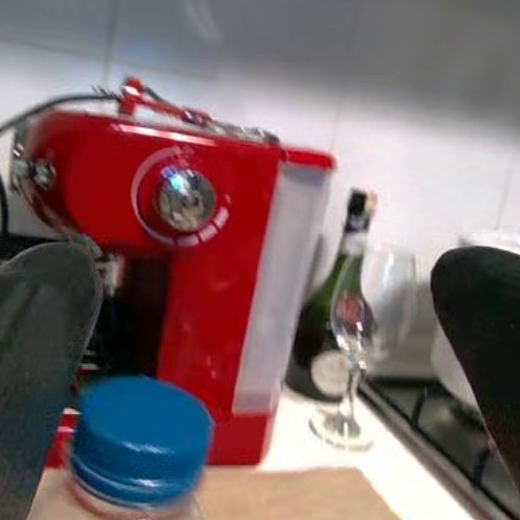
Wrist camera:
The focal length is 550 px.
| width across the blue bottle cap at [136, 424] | 1.1 inches |
